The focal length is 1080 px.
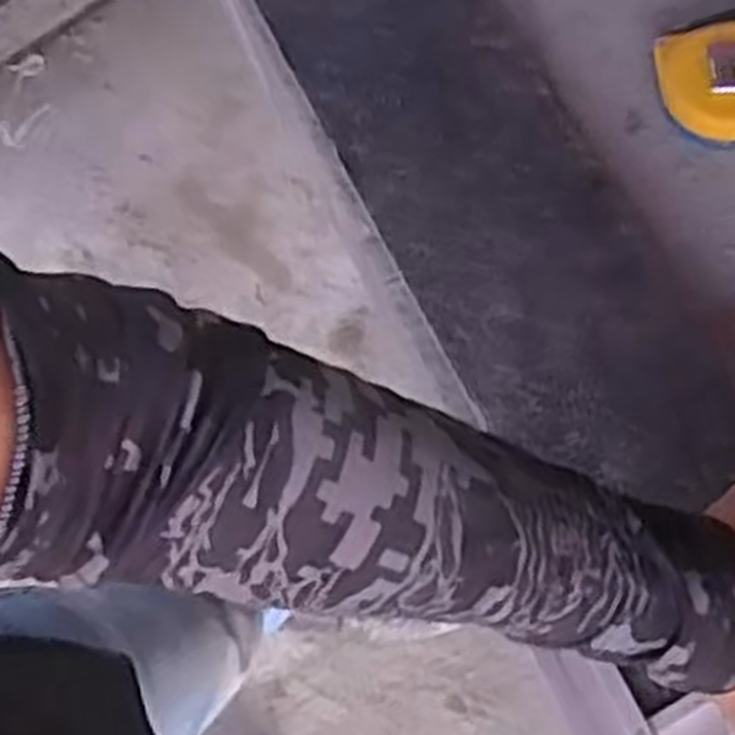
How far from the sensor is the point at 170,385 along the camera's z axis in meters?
0.297

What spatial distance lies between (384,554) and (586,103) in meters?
0.405

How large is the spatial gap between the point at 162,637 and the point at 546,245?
14.52 inches

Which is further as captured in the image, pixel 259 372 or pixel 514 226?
pixel 514 226

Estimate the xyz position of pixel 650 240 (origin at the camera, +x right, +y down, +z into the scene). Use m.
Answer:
(0.165, -0.074, 0.616)

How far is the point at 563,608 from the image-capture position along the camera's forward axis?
0.375m

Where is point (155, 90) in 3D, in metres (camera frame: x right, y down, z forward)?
(-0.332, -0.437, 1.711)

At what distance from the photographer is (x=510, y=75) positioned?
2.155 feet

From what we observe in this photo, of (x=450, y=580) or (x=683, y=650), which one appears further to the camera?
(x=683, y=650)

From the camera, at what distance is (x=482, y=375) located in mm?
607

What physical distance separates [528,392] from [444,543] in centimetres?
26.4

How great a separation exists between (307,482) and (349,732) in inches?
44.18

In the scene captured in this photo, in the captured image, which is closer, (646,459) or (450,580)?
(450,580)

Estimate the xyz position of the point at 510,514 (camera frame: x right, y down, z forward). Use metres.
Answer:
(0.048, 0.049, 0.362)

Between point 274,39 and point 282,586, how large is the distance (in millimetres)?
470

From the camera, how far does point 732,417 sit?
0.583 m

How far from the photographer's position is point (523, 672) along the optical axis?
1.344 meters

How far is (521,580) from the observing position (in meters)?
0.363

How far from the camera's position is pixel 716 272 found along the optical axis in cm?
61.5

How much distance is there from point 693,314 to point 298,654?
90.9cm

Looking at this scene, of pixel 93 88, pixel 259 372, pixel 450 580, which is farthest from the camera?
pixel 93 88

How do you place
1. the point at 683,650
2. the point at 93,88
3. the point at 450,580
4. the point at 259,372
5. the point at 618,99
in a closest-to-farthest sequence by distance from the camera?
the point at 259,372 < the point at 450,580 < the point at 683,650 < the point at 618,99 < the point at 93,88

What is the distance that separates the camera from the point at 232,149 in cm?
165.0
